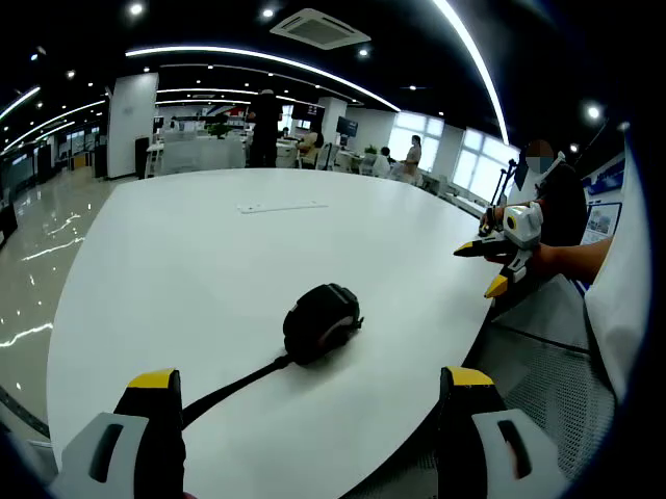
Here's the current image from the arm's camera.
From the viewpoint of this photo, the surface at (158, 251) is 34 centimeters away.
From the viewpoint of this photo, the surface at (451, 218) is 99 centimeters away.
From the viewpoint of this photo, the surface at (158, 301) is 25 centimeters away.
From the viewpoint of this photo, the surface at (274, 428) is 16 centimeters away.
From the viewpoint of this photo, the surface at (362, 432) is 17 centimeters away.
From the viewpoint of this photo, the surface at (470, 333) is 32 centimeters away.
